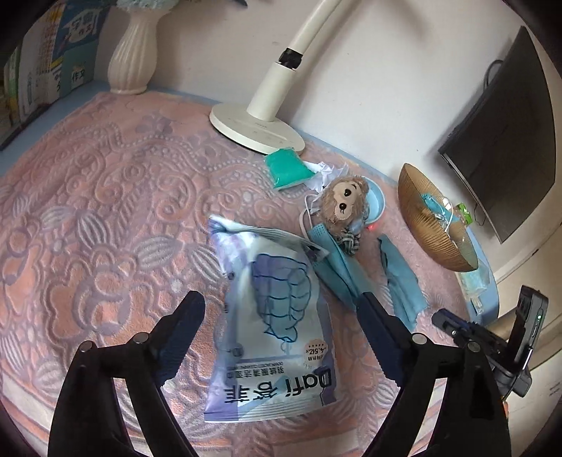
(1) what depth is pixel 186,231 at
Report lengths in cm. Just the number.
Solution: 15.6
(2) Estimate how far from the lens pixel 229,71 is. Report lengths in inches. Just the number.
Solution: 12.3
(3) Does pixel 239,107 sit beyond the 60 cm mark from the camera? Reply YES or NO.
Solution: NO
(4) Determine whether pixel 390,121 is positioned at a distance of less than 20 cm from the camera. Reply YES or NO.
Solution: NO
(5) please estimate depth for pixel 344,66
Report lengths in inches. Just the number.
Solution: 12.1
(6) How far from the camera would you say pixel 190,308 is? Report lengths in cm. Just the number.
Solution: 8.7
